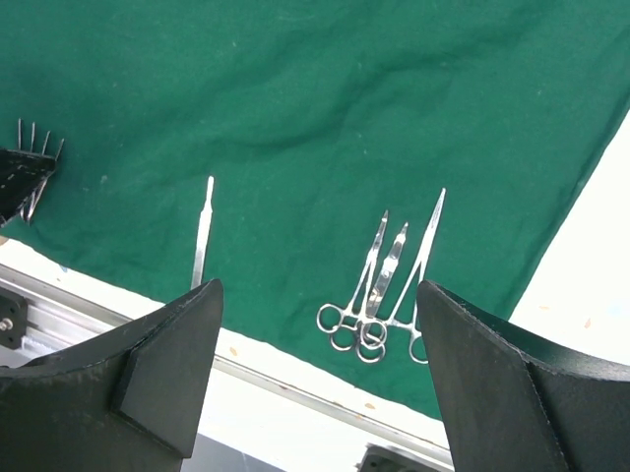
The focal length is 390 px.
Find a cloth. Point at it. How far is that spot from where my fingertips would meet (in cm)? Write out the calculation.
Where the fingertips would meet: pixel (319, 288), depth: about 14.9 cm
Cloth: pixel (331, 113), depth: about 30.8 cm
Ahead = object depth - fingertip depth = 30.8 - 14.9 = 15.9 cm
Right of the fingertips: about 0.8 cm
Down from the fingertips: about -12.0 cm
Distance = sqrt(ahead^2 + right^2 + down^2) = sqrt(15.9^2 + 0.8^2 + (-12.0)^2) = 19.9 cm
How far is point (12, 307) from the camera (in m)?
0.434
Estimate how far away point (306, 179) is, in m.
0.331
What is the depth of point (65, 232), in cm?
39.4
